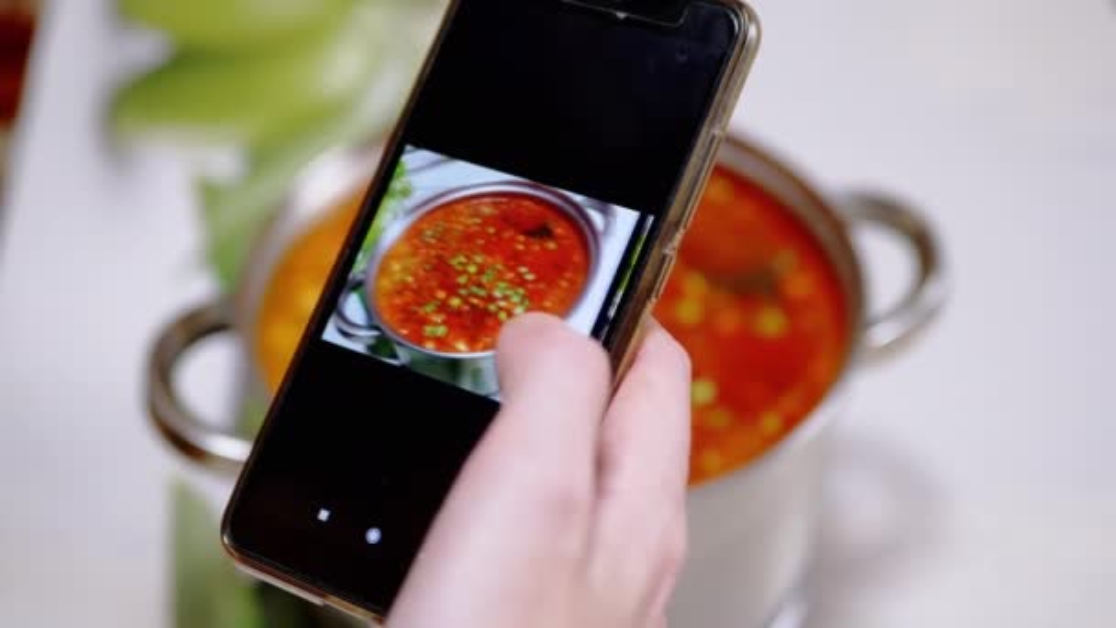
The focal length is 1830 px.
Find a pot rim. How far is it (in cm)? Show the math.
Pixel: (725, 160)
Edge pixels: (257, 243), (863, 298)
Size in pixels = √((863 − 257)² + (298 − 243)²) = 608 px
Physical size ≈ 21.5 cm
Depth = focal length × physical size ÷ size in pixels = 1830 × 21.5 ÷ 608 = 64.7 cm
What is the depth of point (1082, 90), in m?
0.814
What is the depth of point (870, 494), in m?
0.675
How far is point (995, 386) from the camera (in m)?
0.699
